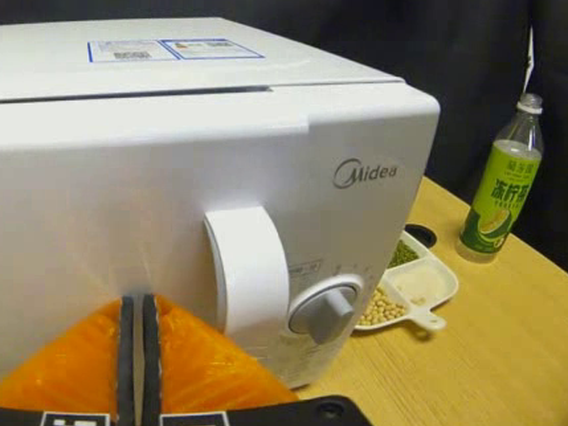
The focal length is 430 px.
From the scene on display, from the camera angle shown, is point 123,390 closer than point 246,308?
Yes

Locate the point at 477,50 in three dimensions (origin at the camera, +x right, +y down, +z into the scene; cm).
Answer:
(38.8, -30.3, 68.9)

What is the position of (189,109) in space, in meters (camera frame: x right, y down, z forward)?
(-0.027, -0.035, 0.119)

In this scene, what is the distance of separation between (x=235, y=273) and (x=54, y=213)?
0.192 feet

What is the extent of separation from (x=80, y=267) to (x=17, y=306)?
33mm

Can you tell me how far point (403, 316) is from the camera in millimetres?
364

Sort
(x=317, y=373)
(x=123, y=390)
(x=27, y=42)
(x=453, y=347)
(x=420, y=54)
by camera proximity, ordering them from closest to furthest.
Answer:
(x=123, y=390), (x=27, y=42), (x=317, y=373), (x=453, y=347), (x=420, y=54)

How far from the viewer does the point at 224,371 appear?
0.351 ft

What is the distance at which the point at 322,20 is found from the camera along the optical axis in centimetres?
57.1

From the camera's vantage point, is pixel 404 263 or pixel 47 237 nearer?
pixel 47 237

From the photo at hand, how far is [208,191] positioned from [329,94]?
0.190ft

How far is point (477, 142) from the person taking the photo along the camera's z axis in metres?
0.79

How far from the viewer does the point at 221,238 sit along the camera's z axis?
0.13 meters

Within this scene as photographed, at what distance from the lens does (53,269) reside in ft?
0.41

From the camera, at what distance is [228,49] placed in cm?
19.6

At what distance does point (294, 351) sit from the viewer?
0.23 m

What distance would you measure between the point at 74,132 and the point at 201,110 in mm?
39

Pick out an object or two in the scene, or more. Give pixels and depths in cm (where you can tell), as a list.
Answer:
- round knob [329, 310]: 19.1 cm
- wooden table [522, 355]
